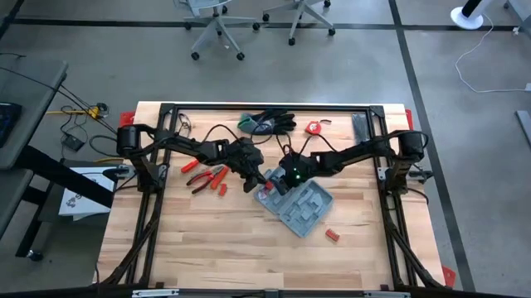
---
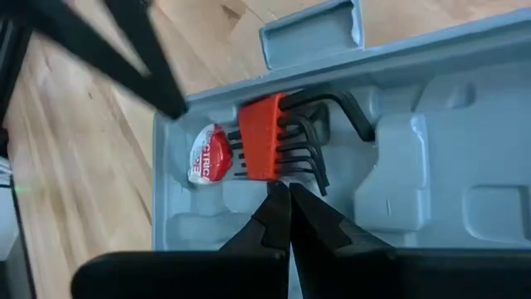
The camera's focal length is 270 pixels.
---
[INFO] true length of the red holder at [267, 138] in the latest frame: 34 millimeters.
